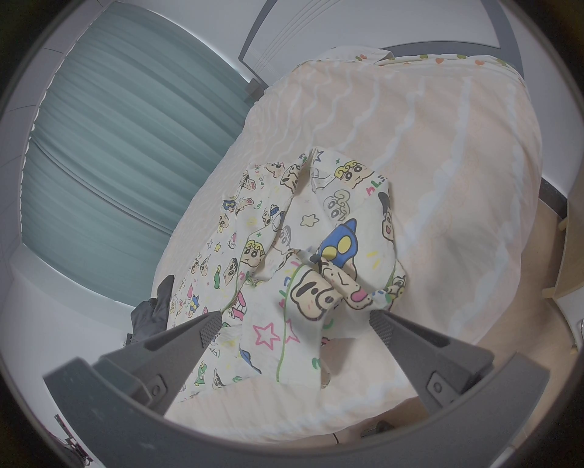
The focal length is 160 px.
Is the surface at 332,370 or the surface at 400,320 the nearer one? The surface at 400,320
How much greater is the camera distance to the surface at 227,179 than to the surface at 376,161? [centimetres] 44.0 centimetres
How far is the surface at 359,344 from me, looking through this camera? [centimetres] 10.1 centimetres
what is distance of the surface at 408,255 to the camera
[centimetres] 10.8 centimetres
